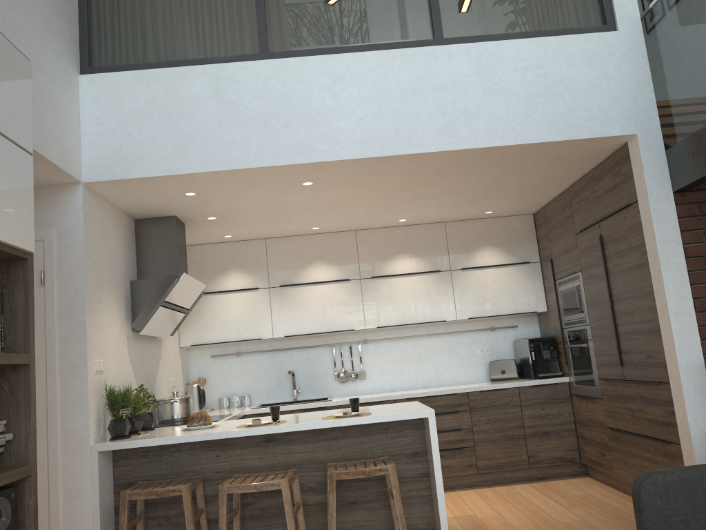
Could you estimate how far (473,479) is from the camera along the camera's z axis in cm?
528

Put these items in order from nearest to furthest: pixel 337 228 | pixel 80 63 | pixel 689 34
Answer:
pixel 689 34
pixel 80 63
pixel 337 228

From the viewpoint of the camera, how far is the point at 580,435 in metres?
5.23

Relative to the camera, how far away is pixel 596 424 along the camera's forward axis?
4.89 meters

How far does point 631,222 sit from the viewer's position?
4.02m

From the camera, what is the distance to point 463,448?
17.3ft

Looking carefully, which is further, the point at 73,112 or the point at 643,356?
the point at 643,356

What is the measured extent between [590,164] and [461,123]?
1.21 metres

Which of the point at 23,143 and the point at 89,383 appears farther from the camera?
the point at 89,383

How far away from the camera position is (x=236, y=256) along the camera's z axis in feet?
18.9

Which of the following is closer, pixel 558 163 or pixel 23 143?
pixel 23 143

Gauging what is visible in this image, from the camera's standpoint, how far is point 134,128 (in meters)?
3.78

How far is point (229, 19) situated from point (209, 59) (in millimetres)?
314

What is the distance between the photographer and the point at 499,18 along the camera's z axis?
13.1 feet

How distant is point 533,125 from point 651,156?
761 millimetres

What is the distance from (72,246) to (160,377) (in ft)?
5.41

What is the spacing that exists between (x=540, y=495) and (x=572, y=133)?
2.78 meters

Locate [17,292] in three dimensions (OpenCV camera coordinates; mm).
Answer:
(-1255, 104, 2287)

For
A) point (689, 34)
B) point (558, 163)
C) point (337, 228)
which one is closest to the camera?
point (689, 34)

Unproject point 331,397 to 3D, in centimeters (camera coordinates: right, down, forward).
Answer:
(-20, 124, 573)

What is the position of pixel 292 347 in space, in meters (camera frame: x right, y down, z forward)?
(-0.59, 0.80, 5.96)

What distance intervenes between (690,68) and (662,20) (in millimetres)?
448

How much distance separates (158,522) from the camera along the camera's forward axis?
3630mm
